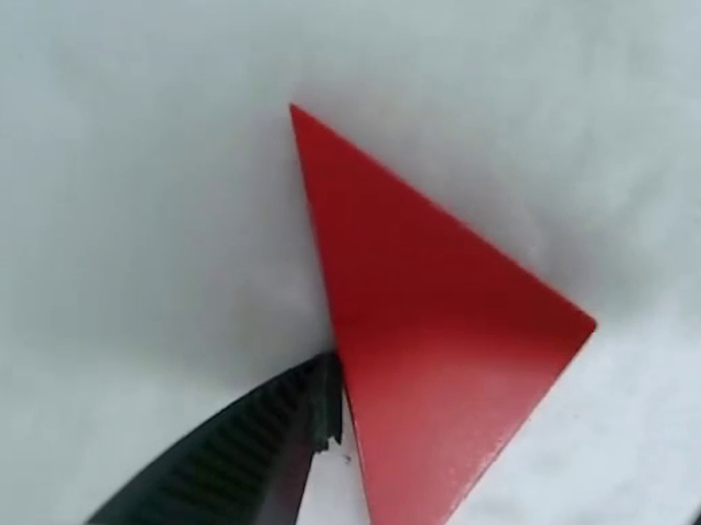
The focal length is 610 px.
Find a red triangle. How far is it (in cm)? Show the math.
Position in the image: (424, 349)
Edges: (337, 347), (569, 301)
Size in the image = √((569 − 337)² + (347 − 301)²) = 237 px
Physical size ≈ 4.4 cm
Depth = focal length × physical size ÷ size in the image = 610 × 4.4 ÷ 237 = 11.3 cm
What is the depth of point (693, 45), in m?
0.11
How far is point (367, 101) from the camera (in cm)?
10.4
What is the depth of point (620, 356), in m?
0.12
